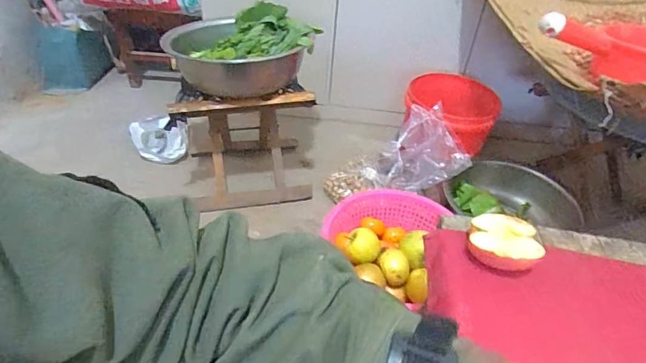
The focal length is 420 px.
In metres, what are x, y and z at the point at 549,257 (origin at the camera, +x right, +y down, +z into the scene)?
(0.332, 0.111, 0.639)

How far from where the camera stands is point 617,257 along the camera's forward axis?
2.042 ft

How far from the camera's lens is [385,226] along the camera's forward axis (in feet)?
3.270

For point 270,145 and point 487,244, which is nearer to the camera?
point 487,244

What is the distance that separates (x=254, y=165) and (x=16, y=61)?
848mm

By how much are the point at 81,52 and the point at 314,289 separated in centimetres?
153.4

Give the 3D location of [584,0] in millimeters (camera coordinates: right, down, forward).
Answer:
(639, -444, 1052)

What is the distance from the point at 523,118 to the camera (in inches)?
47.16

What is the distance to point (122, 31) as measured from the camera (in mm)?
1484

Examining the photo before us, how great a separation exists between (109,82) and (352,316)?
1519 millimetres

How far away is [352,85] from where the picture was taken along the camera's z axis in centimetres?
131.1

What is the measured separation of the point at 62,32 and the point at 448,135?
4.267ft

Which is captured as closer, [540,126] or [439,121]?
[439,121]

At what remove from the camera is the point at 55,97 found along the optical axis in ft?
4.467

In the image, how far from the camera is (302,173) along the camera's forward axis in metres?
1.224

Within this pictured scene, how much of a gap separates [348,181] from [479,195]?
1.123ft

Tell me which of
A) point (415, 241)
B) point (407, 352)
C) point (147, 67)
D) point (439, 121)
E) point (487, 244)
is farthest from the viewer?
point (147, 67)

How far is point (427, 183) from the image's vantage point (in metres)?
1.016

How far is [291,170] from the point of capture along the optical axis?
4.006 ft

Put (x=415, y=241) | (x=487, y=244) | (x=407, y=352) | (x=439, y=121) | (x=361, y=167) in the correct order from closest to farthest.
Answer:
1. (x=407, y=352)
2. (x=487, y=244)
3. (x=415, y=241)
4. (x=439, y=121)
5. (x=361, y=167)

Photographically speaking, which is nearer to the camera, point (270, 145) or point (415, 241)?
point (415, 241)

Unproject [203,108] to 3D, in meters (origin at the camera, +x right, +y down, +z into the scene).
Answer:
(-0.248, -0.153, 0.861)

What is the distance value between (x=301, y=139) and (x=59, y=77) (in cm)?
86.9
